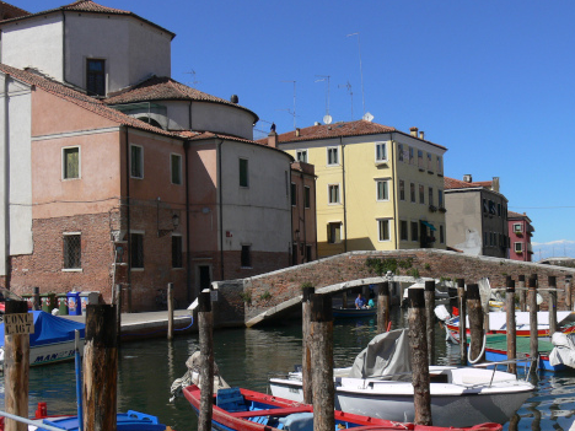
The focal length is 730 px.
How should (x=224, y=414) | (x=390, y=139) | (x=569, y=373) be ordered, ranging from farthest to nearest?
(x=390, y=139) > (x=569, y=373) > (x=224, y=414)

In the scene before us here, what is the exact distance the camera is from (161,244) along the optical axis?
2567 cm

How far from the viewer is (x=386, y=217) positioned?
40.8 metres

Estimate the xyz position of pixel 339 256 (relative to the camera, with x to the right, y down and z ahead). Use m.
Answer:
(1.92, 1.49, 26.66)

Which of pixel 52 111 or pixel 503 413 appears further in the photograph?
pixel 52 111

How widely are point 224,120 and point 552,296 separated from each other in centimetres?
1789

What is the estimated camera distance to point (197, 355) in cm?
1104

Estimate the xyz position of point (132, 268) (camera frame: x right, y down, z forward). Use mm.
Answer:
(-5241, 1781, 24328)

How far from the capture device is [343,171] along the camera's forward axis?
41711 millimetres

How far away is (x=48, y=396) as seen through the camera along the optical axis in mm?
13326

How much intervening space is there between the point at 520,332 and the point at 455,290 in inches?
302

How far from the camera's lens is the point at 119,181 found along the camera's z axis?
24126 mm

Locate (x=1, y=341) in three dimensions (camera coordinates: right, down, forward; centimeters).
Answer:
(-636, 282, 1597)

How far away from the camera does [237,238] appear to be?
1099 inches

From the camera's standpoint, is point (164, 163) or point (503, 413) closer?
point (503, 413)

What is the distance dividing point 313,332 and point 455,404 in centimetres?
321

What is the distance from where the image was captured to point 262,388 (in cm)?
1404

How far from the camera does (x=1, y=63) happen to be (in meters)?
30.0

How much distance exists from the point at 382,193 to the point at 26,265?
21411mm

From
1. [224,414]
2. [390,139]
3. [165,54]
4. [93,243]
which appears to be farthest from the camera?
[390,139]

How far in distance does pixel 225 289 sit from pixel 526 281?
10.3 meters

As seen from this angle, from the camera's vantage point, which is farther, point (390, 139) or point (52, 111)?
point (390, 139)

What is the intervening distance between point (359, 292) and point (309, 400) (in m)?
27.3
